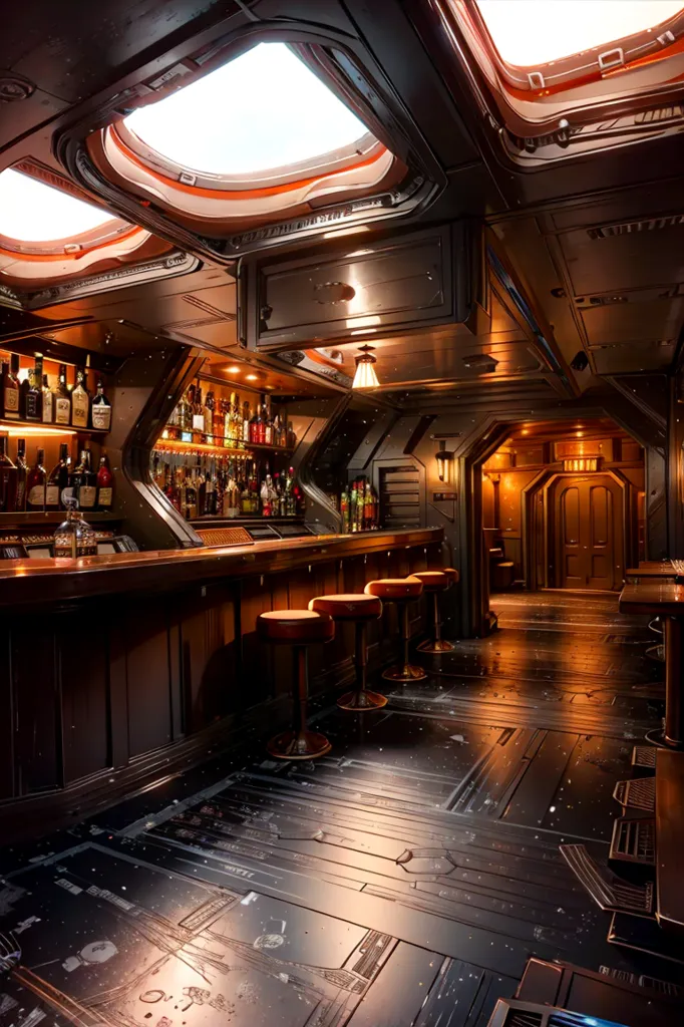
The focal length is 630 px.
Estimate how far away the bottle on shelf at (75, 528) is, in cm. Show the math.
Opposite edges: (73, 497), (73, 558)
Real size ≈ 38.8 cm
Size in pixels = 558 - 497 = 61 px
Distance from the camera = focal length · real size / size in pixels = 630 · 38.8 / 61 = 400.7 cm
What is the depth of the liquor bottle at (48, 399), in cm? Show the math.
Opposite edges: (46, 374), (46, 423)
Real size ≈ 36.6 cm
Size in pixels = 423 - 374 = 49 px
Distance from the camera = focal length · real size / size in pixels = 630 · 36.6 / 49 = 470.6 cm
